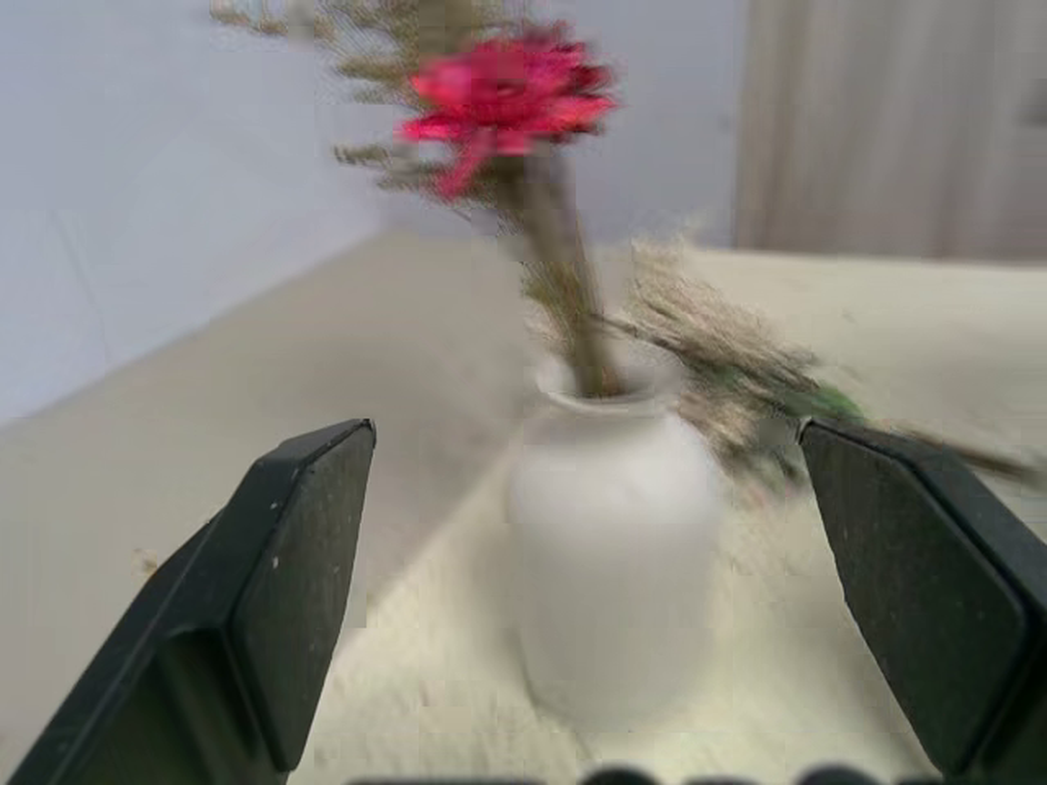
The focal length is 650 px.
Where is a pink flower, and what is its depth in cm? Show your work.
Location: (499, 97)
Edge pixels: (478, 45), (529, 153)
Size in the image = sqrt((529 - 478)^2 + (153 - 45)^2) = 119 px
Real size: about 3.1 cm
Depth = focal length * real size / size in the image = 650 * 3.1 / 119 = 16.9 cm
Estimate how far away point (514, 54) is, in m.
0.172
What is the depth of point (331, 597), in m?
0.084
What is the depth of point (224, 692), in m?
0.063
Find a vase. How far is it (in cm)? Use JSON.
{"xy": [615, 502], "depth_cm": 18.5}
